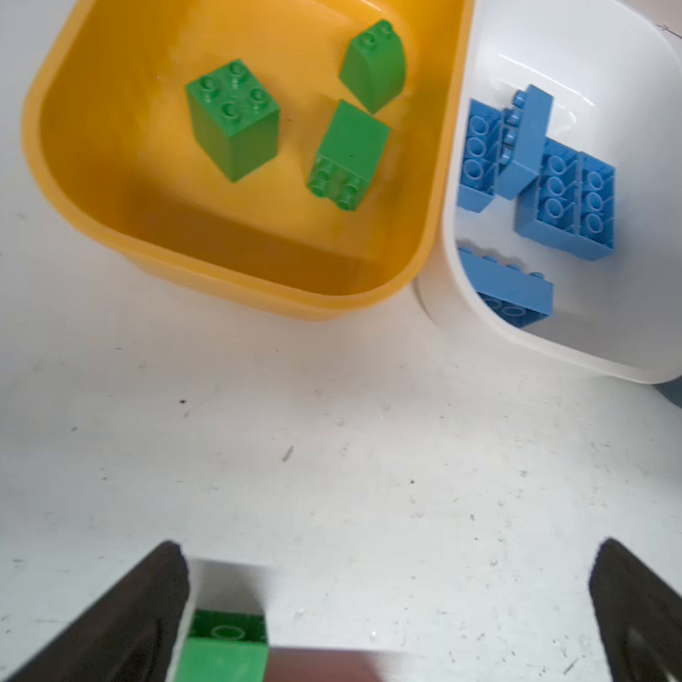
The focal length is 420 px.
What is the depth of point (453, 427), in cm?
24.3
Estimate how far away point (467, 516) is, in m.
0.23
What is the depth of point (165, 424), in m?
0.20
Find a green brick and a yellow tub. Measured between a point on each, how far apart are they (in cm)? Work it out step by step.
Green brick: at (373, 64), depth ≈ 25.2 cm
Yellow tub: at (252, 242), depth ≈ 23.1 cm
Gap across the image ≈ 12.1 cm
Depth gap = 25.2 - 23.1 = 2.1 cm
Distance = √(gap across the image² + depth gap²) = √(12.1² + 2.1²) = 12.3 cm
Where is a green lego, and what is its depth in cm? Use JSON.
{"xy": [236, 111], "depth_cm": 20.2}
